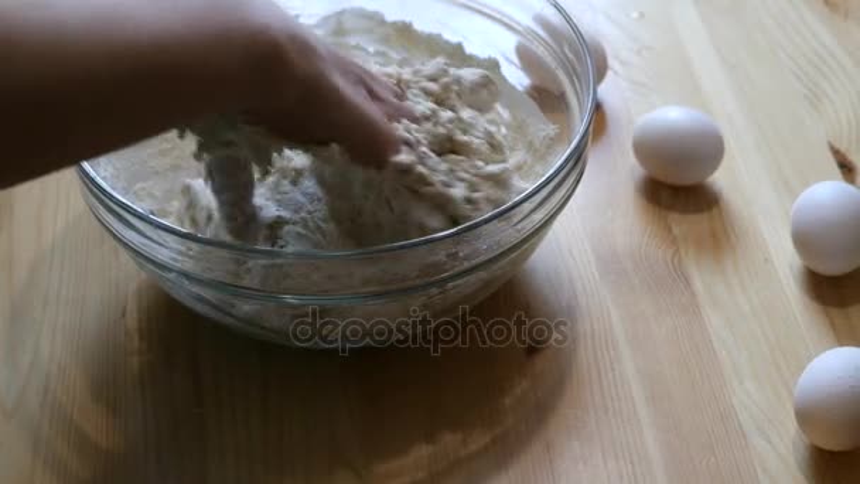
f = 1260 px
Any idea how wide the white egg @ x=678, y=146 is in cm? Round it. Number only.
5
